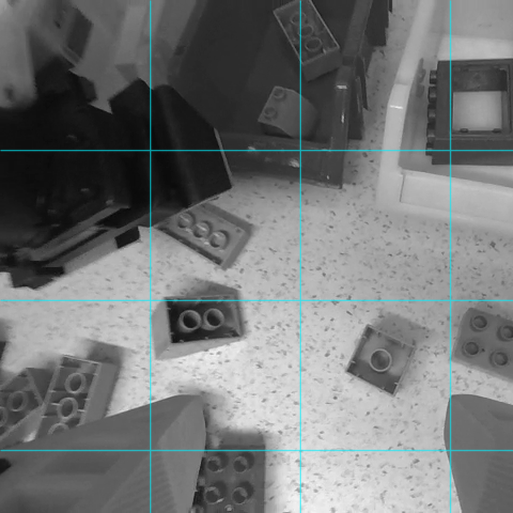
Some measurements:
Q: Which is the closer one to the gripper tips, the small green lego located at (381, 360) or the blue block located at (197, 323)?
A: the small green lego
